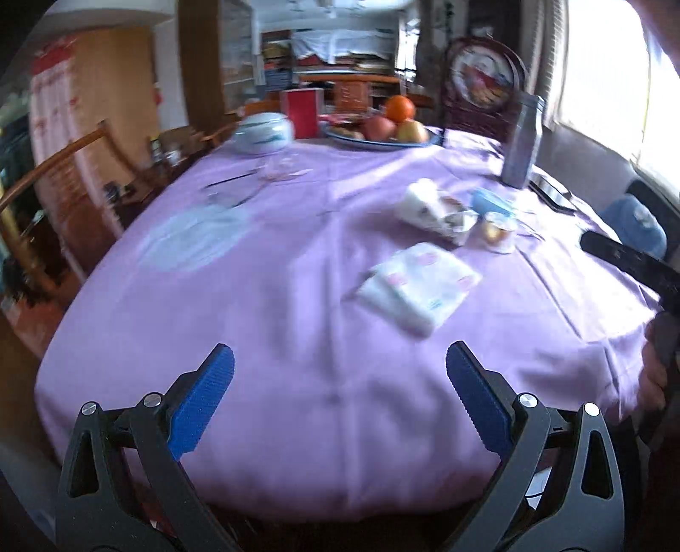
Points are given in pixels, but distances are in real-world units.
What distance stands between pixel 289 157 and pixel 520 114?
0.491m

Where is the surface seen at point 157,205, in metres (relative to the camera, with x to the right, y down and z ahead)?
(-0.318, -0.115, 0.363)

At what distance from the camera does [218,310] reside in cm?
21.0

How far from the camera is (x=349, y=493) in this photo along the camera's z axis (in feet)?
0.345

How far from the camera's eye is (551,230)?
324 millimetres

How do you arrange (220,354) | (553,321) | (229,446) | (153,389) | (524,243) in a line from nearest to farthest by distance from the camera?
(220,354)
(229,446)
(153,389)
(553,321)
(524,243)

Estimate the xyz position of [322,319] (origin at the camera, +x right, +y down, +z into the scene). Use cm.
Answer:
(-1.4, 3.8, 20.5)

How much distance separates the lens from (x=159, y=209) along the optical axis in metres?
0.350

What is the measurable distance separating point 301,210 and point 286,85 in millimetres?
5245

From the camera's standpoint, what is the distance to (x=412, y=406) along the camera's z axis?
14.4cm

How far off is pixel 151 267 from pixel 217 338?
15.2 centimetres

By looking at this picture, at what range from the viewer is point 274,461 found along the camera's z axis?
117 millimetres

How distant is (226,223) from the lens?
0.315 m

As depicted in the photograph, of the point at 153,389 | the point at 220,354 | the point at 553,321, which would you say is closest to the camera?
the point at 220,354

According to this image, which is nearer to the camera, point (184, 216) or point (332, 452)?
point (332, 452)

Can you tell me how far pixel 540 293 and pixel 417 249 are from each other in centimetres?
15.3

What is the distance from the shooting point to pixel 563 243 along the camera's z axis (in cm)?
29.8

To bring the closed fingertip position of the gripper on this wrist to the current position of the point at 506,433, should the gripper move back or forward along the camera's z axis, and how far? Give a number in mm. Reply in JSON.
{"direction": "back", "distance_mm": 75}

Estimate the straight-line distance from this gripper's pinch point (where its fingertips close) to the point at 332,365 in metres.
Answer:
0.050

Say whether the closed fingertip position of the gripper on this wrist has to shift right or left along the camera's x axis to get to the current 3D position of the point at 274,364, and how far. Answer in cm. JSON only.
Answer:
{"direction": "left", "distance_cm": 4.6}

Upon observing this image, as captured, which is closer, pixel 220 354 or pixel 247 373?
pixel 220 354

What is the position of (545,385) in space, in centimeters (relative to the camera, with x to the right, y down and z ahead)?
(15.6, 8.7, 13.9)

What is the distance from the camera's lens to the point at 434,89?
2.173 m

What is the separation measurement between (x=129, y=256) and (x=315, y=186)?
11.51 inches

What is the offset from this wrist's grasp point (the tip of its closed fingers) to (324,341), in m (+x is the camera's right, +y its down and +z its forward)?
(-0.012, 0.016, 0.058)

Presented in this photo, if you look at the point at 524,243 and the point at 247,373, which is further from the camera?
the point at 524,243

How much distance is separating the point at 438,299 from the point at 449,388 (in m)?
0.084
